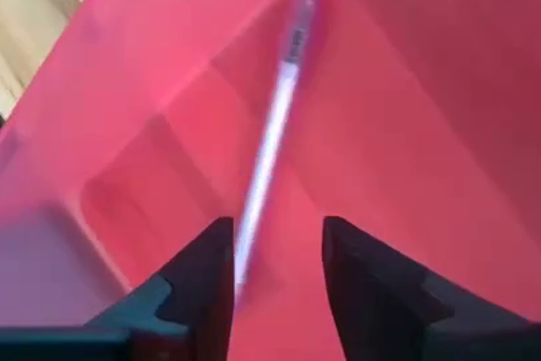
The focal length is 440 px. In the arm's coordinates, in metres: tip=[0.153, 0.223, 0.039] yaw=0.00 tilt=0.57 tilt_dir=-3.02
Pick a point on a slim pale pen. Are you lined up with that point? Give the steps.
Slim pale pen: at (273, 132)
Going straight down, the gripper lands at: (345, 172)
Gap right in the picture ≈ -0.026 m
Gap up in the picture ≈ 0.010 m
Picture right, in the arm's axes = (cos(yaw), sin(yaw)) = (cos(0.00), sin(0.00)) = (1.000, 0.000)
Picture up, in the arm's axes = (-sin(yaw), cos(yaw)) = (0.000, 1.000)
Move = gap right · picture right + gap up · picture up = -0.026 · (1.000, 0.000) + 0.010 · (0.000, 1.000) = (-0.026, 0.010) m
New position = tip + move = (0.153, 0.223) + (-0.026, 0.010) = (0.127, 0.233) m
Length of the move = √((-0.026)² + 0.010²) = 0.028 m
Lined up (within 0.02 m)? 0.028 ≥ 0.02, so no
